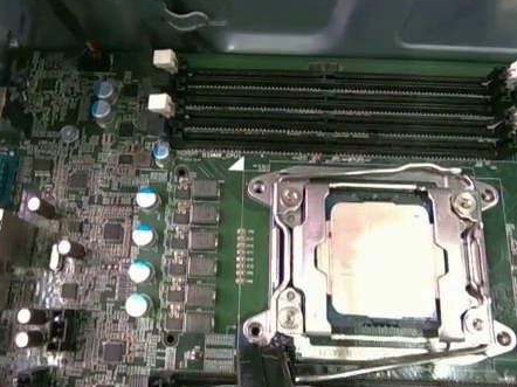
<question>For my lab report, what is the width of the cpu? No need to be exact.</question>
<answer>49mm</answer>
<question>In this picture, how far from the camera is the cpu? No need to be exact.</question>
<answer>178mm</answer>
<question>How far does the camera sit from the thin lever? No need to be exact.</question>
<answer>173mm</answer>
